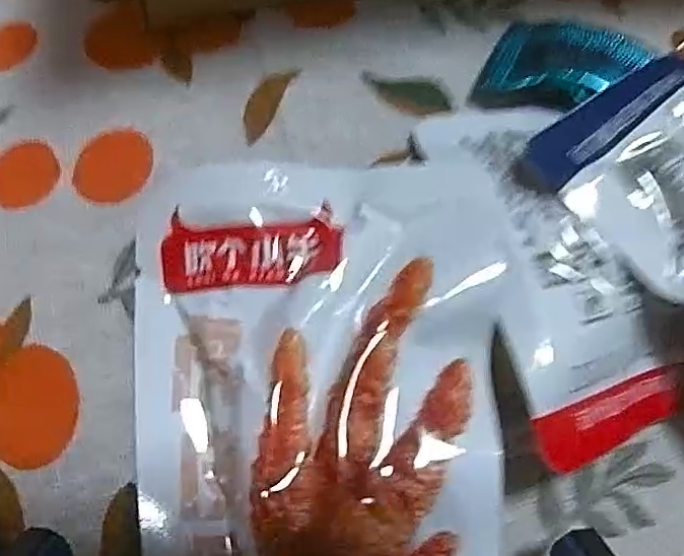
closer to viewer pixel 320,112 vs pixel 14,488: pixel 14,488
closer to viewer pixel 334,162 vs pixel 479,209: pixel 479,209
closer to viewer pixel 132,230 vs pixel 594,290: pixel 594,290
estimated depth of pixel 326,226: 13 cm
